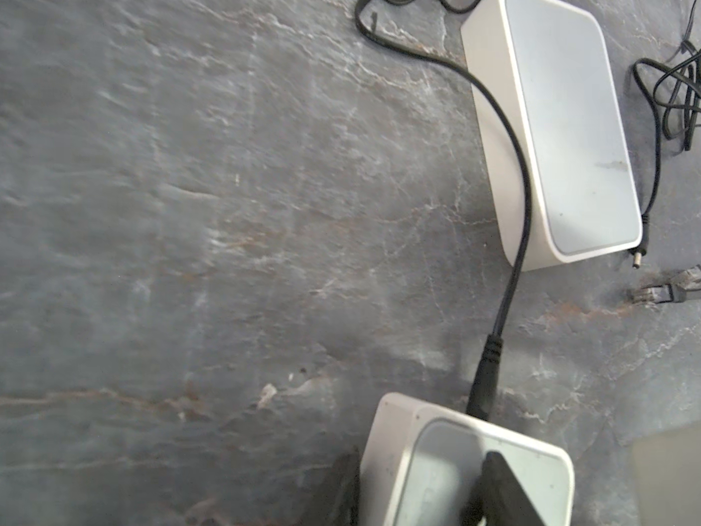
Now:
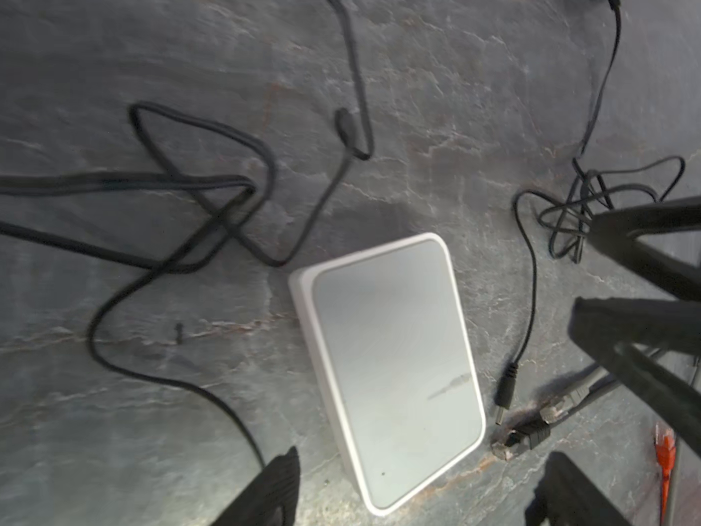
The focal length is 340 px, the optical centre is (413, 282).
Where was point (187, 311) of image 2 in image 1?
[382, 8]
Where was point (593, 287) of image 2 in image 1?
[700, 185]
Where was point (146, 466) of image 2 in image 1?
[337, 129]
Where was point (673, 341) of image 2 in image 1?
moved
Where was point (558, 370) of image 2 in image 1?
[678, 250]
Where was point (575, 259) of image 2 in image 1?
[686, 144]
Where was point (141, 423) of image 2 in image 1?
[337, 84]
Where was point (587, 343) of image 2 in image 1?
moved
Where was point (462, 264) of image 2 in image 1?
hidden
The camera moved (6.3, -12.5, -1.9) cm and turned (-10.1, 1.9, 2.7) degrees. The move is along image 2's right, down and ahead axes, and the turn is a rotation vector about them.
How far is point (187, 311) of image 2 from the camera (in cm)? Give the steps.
In image 1: (382, 8)
Lens distortion: small, but non-square pixels can throw off triangulation
Depth by eye ≈ 12.6 cm
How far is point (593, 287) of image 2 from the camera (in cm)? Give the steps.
In image 1: (700, 185)
Lens distortion: small
With the camera's turn undone = (700, 185) rotated by (10.1, -1.9, -2.7) degrees = (694, 106)
Disparity in y = 106 - 287 = -181 px
Pixels from centre = 106 - 282 = -176 px
Depth = (focal length · move down - pixels from centre · move ahead) / disparity = (340 · (-12.5) - (-176) · (-1.9)) / (-181) = (-4250 - 334.4) / (-181) = -4584.4 / (-181) = 25.3 cm
